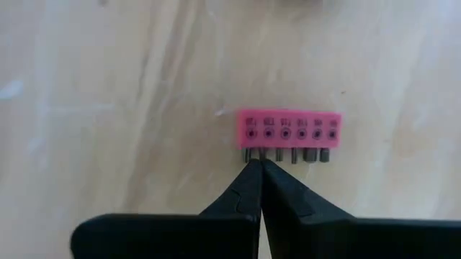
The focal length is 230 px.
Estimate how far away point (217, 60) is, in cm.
10.2
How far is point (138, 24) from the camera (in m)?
0.095
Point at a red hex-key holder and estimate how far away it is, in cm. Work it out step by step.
Position in the image: (279, 129)
Endpoints: (238, 136), (339, 136)
Span in pixels = 339 - 238 = 101 px
True span ≈ 4.7 cm
Distance = focal length * true span / span in pixels = 230 * 4.7 / 101 = 10.7 cm
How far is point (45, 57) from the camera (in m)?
0.090
